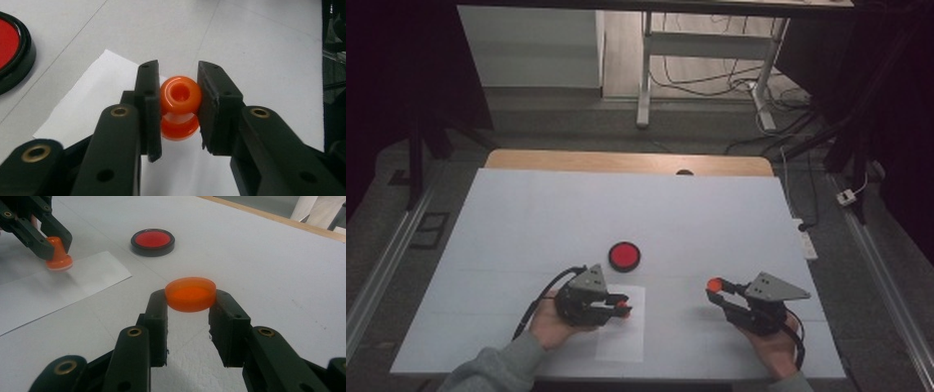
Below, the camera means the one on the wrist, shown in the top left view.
Q: Compared with the flat white paper near (100, 101), is the glossy orange stamp near (179, 105) closer to the camera?
[A] Yes
[B] No
A: [A]
Q: Compared with pixel (246, 153), is pixel (165, 14) closer to the camera?
[A] No
[B] Yes
A: [A]
Q: Compared with pixel (319, 69), is pixel (104, 84) closer to the camera?
[A] No
[B] Yes
A: [B]
Q: Compared with pixel (33, 114), is pixel (56, 56) closer to the camera?
[A] No
[B] Yes
A: [A]
